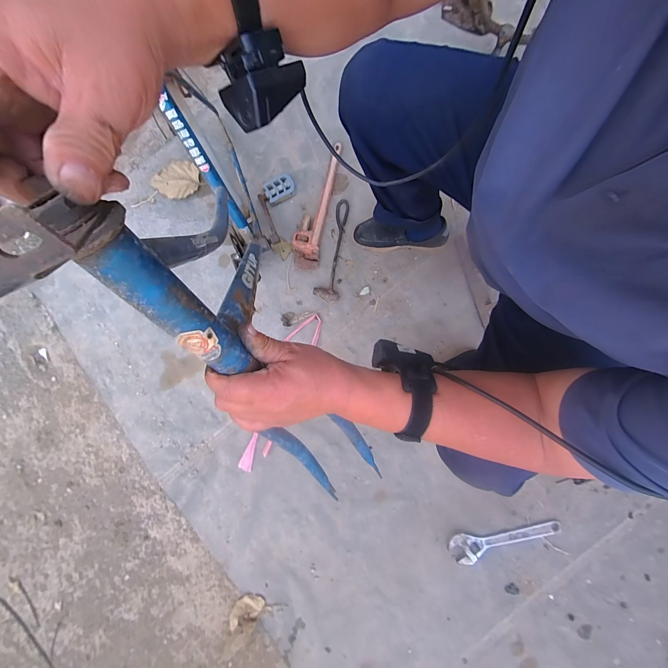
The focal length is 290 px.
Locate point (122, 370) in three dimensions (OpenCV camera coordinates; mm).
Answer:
(-645, 112, 869)

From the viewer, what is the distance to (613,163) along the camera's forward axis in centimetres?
16.4

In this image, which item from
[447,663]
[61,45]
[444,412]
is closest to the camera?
[61,45]

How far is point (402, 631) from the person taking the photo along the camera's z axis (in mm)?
724

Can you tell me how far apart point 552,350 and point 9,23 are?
0.458 m

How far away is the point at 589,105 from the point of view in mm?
166

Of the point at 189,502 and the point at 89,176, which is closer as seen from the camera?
the point at 89,176

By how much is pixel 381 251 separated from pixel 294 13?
0.644m

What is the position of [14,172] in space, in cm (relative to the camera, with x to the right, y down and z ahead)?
(-16.3, -8.2, 14.6)

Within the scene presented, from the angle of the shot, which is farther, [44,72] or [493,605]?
[493,605]

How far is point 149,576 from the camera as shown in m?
0.760

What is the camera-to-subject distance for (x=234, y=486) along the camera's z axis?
78.5cm

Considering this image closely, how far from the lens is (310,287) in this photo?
33.02 inches

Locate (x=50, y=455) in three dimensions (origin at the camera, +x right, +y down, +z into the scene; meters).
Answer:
(-0.797, 0.342, 0.804)

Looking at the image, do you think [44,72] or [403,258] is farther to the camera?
[403,258]

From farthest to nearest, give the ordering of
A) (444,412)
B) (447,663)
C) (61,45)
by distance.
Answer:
(447,663), (444,412), (61,45)

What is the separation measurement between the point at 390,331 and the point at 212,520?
713mm

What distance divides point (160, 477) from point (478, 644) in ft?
3.045

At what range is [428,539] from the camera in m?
0.751

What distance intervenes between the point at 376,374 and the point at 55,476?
3.386 ft

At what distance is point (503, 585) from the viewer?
2.400 ft

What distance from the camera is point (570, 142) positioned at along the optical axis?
181 millimetres

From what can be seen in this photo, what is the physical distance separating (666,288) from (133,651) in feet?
3.991
